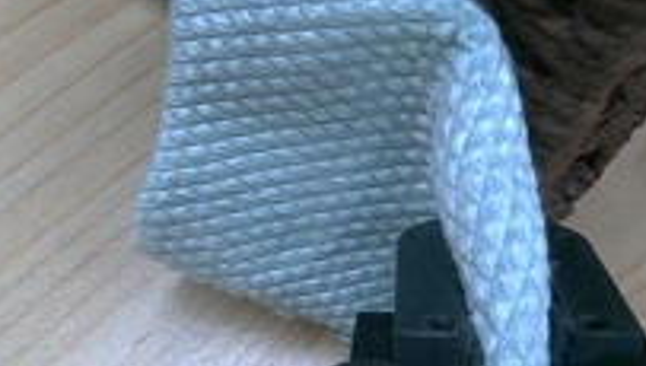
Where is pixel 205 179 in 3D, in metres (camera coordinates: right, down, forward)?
(-0.016, 0.000, 0.097)

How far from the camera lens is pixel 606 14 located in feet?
0.29

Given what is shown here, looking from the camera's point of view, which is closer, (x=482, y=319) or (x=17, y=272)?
(x=482, y=319)

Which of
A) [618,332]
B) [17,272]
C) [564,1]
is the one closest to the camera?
[618,332]

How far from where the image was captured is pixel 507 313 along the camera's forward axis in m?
0.08

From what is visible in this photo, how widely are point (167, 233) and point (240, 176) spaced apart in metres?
0.01

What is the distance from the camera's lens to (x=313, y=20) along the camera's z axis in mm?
87

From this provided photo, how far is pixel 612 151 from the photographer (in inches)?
5.48

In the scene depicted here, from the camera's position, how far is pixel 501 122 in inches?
3.31

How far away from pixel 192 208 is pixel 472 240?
40mm

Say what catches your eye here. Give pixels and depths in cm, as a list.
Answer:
- cloth (345, 144): 9.5 cm

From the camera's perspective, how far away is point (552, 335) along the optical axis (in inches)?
3.12

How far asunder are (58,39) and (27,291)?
5.8 centimetres

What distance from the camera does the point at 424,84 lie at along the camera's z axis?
89 mm

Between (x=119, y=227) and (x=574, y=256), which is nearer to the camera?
(x=574, y=256)

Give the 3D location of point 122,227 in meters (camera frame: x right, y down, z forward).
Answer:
(-0.038, 0.009, 0.139)

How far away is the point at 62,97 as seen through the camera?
153 mm

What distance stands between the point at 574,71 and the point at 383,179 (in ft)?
0.10
